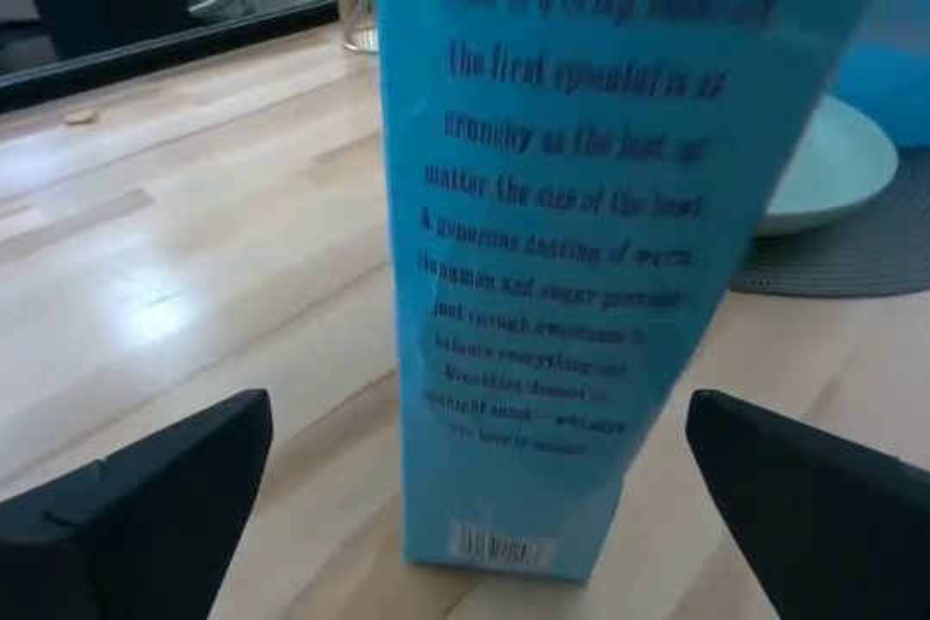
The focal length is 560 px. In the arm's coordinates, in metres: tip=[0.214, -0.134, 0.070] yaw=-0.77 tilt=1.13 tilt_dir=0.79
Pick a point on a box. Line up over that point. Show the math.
Box: at (567, 295)
Where the gripper would land: (483, 412)
Offset right in the image ≈ 0.011 m
Offset up in the image ≈ 0.002 m
Image right, in the arm's axes = (cos(yaw), sin(yaw)) = (cos(-0.77), sin(-0.77)) = (0.718, -0.696)
Image up, in the arm's axes = (-sin(yaw), cos(yaw)) = (0.696, 0.718)
Move = offset right × image right + offset up × image up = 0.011 × (0.718, -0.696) + 0.002 × (0.696, 0.718) = (0.009, -0.006) m
New position = tip + move = (0.214, -0.134) + (0.009, -0.006) = (0.223, -0.140) m
Length of the move = √(0.009² + (-0.006)²) = 0.011 m
Lined up already (within 0.02 m)? 0.011 < 0.02, so yes
